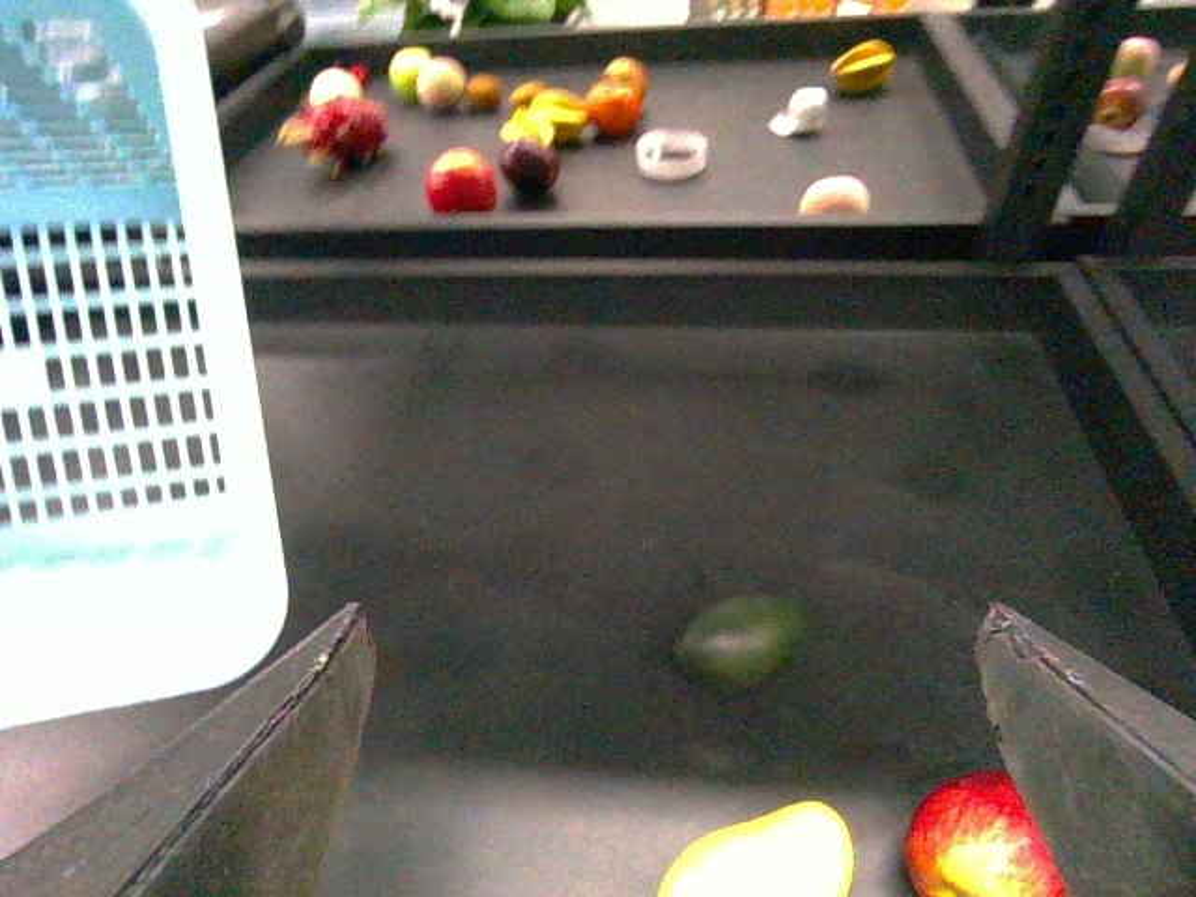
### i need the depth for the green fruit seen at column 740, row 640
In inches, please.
19.0

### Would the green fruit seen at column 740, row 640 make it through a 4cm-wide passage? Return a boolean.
false

